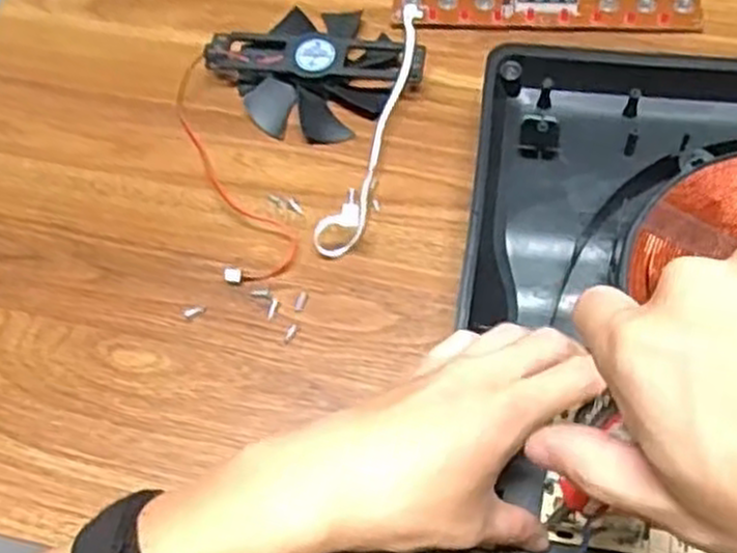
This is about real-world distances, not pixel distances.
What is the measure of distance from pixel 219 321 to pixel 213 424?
64 millimetres

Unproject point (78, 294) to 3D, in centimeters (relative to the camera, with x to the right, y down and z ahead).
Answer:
(-17.1, 1.1, 50.6)

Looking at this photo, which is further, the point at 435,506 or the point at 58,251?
the point at 58,251

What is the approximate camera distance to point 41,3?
2.003 ft

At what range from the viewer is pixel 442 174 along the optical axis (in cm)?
51.5

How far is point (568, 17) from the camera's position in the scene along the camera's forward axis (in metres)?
0.553

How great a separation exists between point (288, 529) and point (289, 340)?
17.8 cm

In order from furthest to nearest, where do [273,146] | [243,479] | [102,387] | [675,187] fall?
[273,146]
[102,387]
[675,187]
[243,479]

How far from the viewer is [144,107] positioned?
0.573 metres

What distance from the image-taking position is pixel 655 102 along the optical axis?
49.0cm

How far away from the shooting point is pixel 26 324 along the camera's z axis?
19.79 inches

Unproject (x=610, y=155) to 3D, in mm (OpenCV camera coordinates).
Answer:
(141, -71, 474)

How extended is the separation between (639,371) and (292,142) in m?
0.378

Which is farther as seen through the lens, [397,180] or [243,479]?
[397,180]

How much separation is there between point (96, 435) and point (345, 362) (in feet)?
0.466

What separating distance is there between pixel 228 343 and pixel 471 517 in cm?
20.1

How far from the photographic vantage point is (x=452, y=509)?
331mm

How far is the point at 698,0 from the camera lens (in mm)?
553

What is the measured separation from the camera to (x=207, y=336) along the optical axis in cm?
48.7

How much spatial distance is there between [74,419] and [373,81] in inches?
10.99

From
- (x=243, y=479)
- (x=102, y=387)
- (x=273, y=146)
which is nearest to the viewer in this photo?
(x=243, y=479)

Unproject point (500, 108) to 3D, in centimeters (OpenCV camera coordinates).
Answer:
(7.9, -9.9, 48.9)
